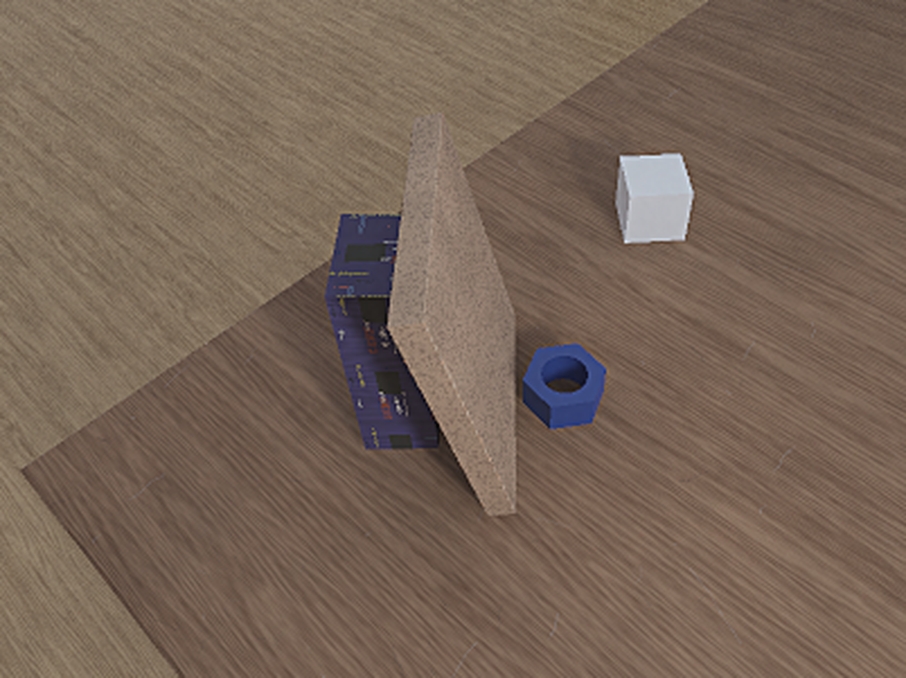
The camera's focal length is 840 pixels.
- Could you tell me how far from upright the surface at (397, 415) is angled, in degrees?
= 0
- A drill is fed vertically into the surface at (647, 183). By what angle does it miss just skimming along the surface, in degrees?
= 89
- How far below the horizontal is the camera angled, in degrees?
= 50
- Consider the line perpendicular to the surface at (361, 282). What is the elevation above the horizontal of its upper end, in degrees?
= 90
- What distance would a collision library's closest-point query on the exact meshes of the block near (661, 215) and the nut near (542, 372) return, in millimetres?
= 105
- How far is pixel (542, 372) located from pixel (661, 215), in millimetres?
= 140
